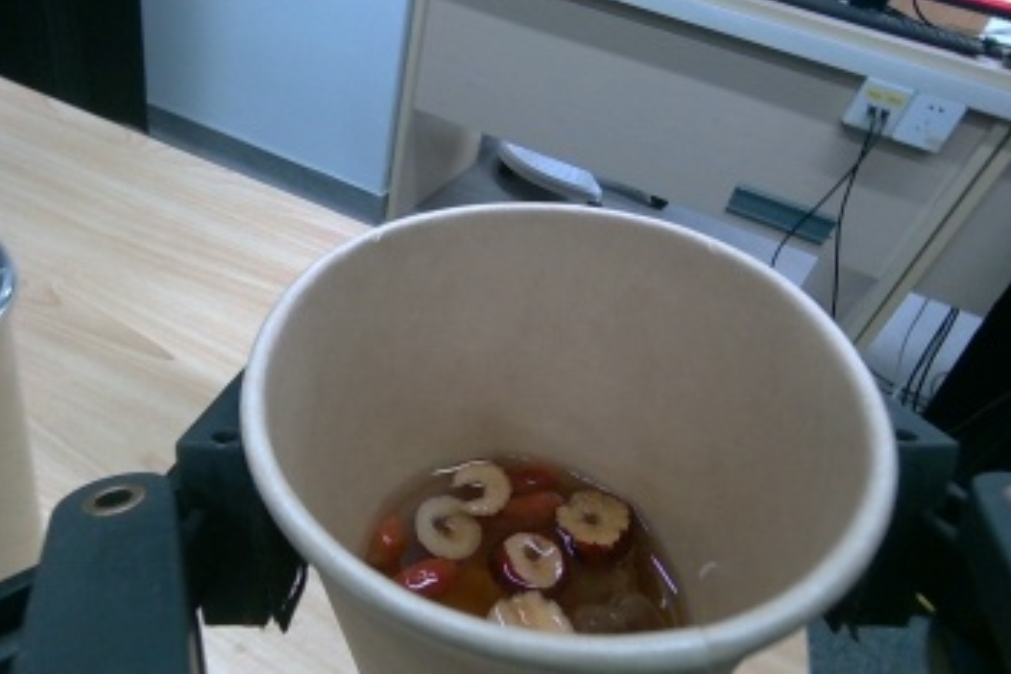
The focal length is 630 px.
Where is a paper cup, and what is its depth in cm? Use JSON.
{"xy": [568, 445], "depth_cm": 13.1}
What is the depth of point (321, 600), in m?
0.225
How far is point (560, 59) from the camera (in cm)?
131.0
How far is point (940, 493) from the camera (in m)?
0.069
